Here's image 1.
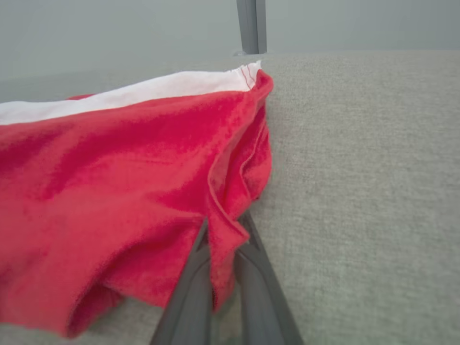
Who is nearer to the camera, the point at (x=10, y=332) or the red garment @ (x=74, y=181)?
The nearer one is the point at (x=10, y=332).

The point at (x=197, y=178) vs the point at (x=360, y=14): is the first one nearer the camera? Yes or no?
Yes

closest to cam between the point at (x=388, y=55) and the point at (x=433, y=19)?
I'd say the point at (x=388, y=55).

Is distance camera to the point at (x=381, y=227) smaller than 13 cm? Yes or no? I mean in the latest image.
Yes

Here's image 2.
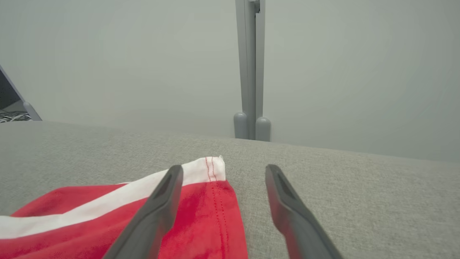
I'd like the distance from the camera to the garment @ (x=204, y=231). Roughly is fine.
13 cm, roughly.

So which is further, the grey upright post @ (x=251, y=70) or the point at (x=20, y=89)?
The more distant is the point at (x=20, y=89).

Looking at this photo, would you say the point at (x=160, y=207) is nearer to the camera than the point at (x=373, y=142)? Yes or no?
Yes

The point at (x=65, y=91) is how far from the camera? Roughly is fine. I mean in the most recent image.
73 cm from the camera.

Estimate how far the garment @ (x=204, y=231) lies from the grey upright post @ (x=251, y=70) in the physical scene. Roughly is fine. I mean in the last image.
Best guess: 43 cm.

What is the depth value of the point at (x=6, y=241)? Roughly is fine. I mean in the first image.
Close to 11 cm.

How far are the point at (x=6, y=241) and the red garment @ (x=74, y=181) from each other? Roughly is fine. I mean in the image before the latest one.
Somewhere around 4 cm.

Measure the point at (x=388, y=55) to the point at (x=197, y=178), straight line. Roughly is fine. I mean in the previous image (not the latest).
Approximately 21 cm.

